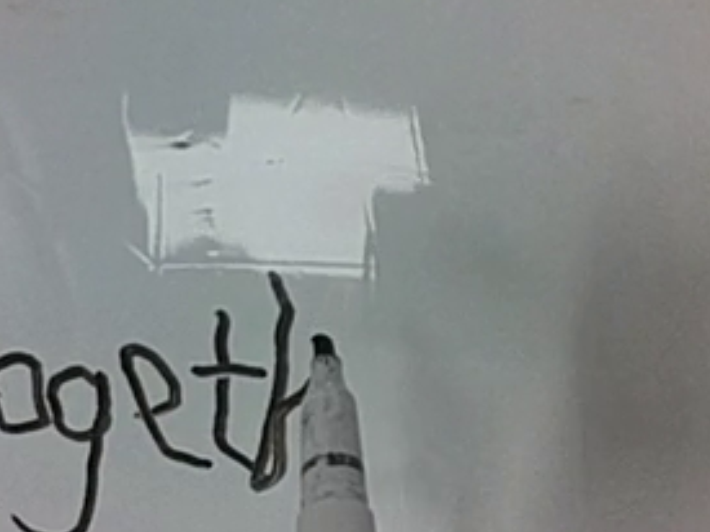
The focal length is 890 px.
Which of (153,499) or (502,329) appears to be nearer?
(502,329)

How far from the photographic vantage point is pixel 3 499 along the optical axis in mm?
220

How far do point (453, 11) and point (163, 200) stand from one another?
0.245 ft

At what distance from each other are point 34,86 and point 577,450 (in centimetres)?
14.7

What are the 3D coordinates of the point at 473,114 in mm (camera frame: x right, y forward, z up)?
(24, 178, 31)

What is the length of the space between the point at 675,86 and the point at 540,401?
0.07 metres

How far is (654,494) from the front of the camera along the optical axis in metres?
0.19

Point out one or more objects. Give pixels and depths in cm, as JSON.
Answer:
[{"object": "marker", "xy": [329, 530], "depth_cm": 10.6}, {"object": "whiteboard", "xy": [618, 246], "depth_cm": 18.0}]

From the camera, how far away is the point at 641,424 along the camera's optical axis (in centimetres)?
18.8

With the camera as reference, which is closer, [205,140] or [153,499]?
[205,140]

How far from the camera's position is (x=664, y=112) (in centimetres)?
17.2

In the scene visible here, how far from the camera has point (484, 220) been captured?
18.3 cm

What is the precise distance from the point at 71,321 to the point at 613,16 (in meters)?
0.14

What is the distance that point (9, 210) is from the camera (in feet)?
0.65

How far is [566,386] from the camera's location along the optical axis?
189mm

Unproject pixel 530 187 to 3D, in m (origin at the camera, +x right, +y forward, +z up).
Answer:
(0.036, 0.180, 0.016)

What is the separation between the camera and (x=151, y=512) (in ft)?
0.70
